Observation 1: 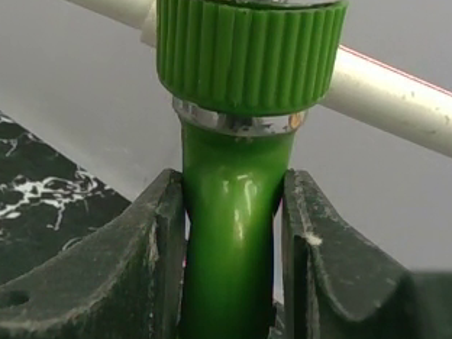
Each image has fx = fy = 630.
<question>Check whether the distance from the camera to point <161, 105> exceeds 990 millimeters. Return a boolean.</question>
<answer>False</answer>
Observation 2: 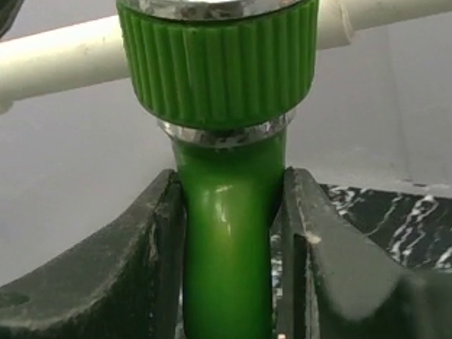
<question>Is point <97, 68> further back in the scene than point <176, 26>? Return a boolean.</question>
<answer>True</answer>
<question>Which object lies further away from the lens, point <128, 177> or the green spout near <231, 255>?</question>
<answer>Point <128, 177></answer>
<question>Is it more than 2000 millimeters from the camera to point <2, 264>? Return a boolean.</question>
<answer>False</answer>
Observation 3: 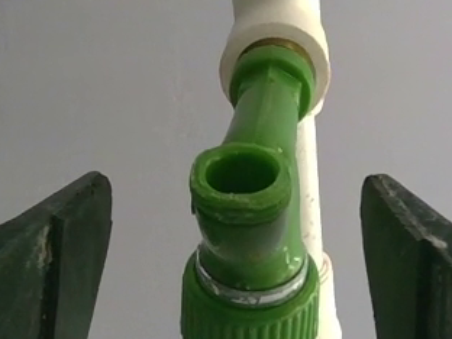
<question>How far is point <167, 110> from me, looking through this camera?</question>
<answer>673 millimeters</answer>
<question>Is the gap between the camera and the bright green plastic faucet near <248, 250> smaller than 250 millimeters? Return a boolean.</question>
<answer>True</answer>
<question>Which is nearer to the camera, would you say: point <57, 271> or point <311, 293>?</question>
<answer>Point <57, 271></answer>
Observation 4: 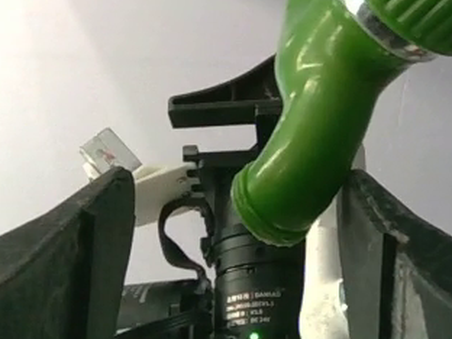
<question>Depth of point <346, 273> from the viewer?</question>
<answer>129 millimeters</answer>
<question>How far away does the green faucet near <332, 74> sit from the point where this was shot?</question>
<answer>127 millimeters</answer>
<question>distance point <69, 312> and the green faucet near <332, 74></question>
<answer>67 millimeters</answer>
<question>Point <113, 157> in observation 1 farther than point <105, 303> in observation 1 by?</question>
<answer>742 millimeters</answer>
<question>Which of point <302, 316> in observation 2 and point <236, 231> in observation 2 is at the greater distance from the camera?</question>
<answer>Point <236, 231> in observation 2</answer>
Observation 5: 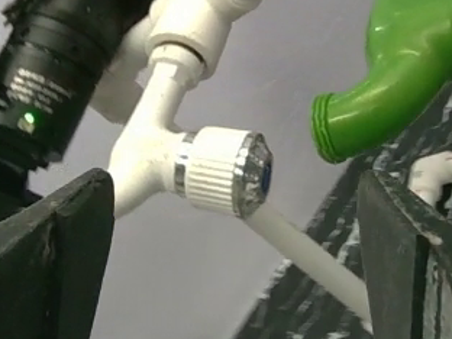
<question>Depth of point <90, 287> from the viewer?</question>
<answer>135 millimeters</answer>
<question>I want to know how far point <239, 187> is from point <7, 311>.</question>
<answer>172 millimeters</answer>
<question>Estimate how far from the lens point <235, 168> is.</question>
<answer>258 millimeters</answer>
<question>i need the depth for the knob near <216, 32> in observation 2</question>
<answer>107 millimeters</answer>
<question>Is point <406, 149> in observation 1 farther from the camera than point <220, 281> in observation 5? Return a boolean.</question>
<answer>False</answer>
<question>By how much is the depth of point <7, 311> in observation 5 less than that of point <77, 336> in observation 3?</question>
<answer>36 millimeters</answer>
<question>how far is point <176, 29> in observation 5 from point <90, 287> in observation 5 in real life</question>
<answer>195 millimeters</answer>
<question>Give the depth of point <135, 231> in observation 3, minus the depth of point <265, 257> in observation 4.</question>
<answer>350 millimeters</answer>
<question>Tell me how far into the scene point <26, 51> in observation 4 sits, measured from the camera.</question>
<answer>875 millimeters</answer>
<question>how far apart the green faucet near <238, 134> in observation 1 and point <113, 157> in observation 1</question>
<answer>711 millimeters</answer>
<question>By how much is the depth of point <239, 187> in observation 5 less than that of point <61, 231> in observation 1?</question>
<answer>444 millimeters</answer>
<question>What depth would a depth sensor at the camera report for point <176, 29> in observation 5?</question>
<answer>307 millimeters</answer>
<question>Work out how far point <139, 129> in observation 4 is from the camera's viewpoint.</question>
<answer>815 millimeters</answer>
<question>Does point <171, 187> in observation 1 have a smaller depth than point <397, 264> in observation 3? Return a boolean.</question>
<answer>False</answer>
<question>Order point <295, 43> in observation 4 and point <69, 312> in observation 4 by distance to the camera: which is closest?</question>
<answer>Point <69, 312> in observation 4</answer>
